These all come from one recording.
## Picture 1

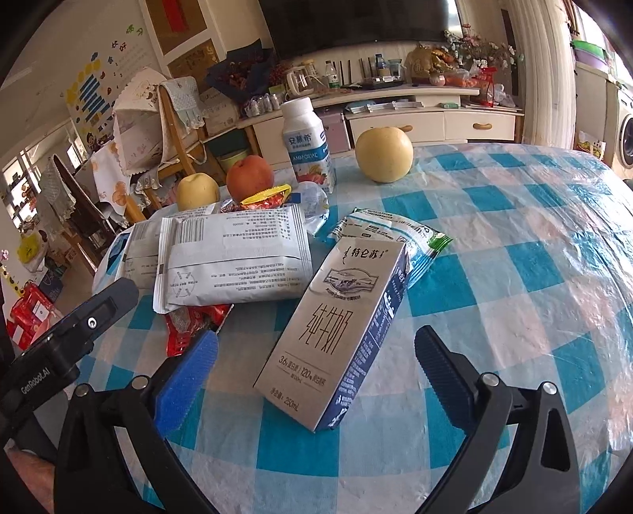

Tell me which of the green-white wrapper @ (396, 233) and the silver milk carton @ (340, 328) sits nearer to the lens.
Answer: The silver milk carton.
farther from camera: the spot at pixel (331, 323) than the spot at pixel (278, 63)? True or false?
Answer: False.
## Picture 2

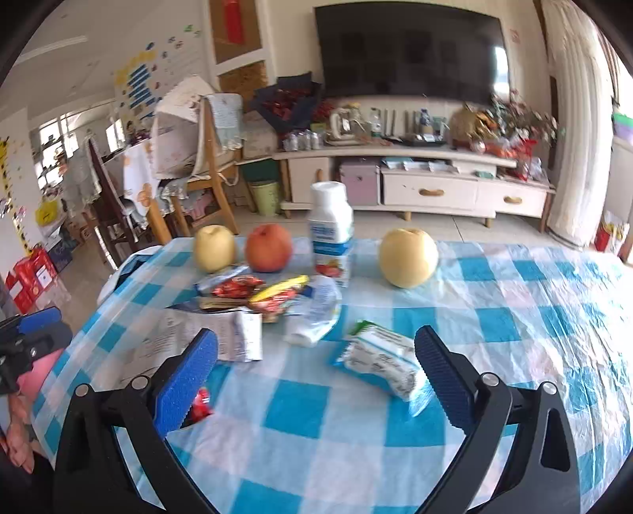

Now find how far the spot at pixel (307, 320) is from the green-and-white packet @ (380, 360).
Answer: 93 mm.
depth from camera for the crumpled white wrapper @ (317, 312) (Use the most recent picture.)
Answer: 276 mm.
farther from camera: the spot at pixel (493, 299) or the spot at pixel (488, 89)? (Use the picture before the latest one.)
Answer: The spot at pixel (488, 89).
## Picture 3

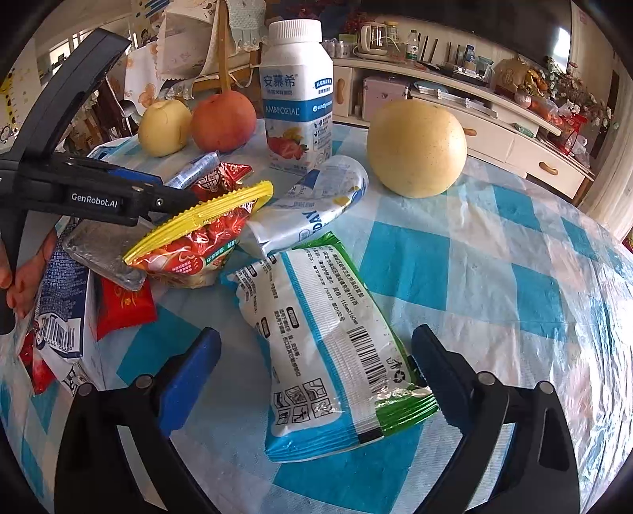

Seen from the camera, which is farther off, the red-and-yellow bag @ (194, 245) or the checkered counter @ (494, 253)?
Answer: The checkered counter.
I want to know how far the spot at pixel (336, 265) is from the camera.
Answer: 118 mm.
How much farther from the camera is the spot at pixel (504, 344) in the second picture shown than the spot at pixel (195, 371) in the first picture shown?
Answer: 126 mm.
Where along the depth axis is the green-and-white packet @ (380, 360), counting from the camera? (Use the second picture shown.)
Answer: 203 mm.
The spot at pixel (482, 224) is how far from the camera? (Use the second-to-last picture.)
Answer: 1264 mm.
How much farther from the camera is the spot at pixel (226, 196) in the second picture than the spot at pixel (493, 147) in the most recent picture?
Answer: 1059 mm.
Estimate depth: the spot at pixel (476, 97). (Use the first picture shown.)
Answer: 958 mm.
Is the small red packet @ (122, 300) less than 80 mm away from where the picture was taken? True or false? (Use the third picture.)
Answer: False.
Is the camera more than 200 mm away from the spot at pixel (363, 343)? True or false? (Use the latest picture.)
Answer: False.
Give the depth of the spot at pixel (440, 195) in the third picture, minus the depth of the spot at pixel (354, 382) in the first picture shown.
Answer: 49 mm.
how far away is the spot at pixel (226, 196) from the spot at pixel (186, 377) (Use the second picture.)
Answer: 2099 mm.
